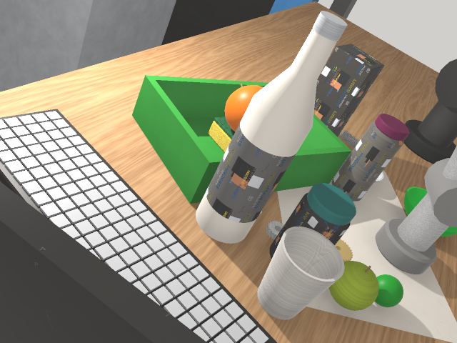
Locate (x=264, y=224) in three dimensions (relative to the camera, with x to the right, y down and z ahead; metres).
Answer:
(0.052, 0.075, 0.668)

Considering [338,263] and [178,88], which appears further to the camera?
[178,88]

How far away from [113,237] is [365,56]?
551mm

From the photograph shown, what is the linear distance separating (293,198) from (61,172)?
357mm

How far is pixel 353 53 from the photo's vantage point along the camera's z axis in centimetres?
80.9

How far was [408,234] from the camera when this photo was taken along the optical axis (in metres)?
0.704

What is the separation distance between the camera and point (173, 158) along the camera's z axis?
65.9cm

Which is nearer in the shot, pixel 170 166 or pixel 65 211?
pixel 65 211

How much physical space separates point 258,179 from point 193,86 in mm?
275

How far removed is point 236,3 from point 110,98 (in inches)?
144.34

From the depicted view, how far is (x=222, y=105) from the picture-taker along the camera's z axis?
2.706 ft

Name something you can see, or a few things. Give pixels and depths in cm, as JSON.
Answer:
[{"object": "gear", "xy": [273, 229], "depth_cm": 65.2}, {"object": "keyboard", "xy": [116, 224], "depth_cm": 53.3}]

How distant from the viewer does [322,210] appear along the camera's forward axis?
0.540 metres

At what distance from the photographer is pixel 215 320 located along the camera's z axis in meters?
0.489

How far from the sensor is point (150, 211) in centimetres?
57.5

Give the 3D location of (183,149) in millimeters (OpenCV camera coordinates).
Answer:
(-62, -30, 639)

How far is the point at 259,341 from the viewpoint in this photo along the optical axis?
48.8cm

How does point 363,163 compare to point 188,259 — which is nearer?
point 188,259
